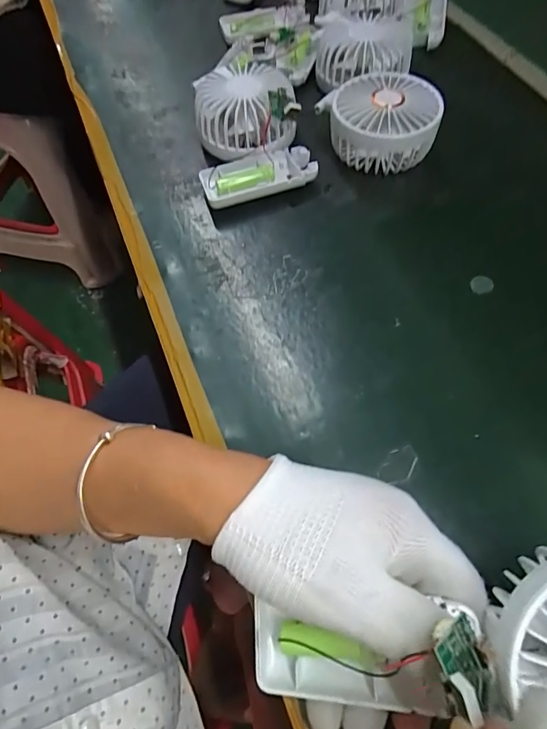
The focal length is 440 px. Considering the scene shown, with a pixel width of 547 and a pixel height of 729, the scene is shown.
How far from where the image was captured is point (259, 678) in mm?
201

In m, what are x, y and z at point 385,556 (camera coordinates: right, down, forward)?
(0.044, 0.076, 0.174)

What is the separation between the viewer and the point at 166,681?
292 millimetres

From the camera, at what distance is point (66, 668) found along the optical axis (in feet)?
0.859

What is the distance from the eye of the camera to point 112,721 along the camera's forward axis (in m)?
0.262

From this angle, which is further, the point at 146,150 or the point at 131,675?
the point at 146,150

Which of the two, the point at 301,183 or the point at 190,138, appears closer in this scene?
the point at 301,183

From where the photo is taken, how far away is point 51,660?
0.843 feet

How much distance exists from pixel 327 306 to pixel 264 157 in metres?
0.153

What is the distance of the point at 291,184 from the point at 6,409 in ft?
0.877

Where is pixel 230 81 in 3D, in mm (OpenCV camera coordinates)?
(-36, -239, 372)

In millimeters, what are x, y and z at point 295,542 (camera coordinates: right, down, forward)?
(9, 69, 171)

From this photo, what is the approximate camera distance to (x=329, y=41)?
41.4cm

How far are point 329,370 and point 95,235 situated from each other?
1.016m

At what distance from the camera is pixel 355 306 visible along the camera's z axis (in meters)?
0.316

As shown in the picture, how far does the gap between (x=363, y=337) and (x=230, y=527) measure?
0.169m

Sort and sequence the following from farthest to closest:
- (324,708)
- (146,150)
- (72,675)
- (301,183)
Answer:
1. (146,150)
2. (301,183)
3. (72,675)
4. (324,708)

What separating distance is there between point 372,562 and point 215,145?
1.133ft

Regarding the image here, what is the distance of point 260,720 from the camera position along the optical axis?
536 millimetres

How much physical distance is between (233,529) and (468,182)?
317mm

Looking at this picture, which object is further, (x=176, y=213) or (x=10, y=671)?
(x=176, y=213)

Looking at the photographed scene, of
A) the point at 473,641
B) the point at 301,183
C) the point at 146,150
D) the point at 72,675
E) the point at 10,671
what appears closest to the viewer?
the point at 473,641

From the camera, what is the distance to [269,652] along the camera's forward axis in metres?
0.207
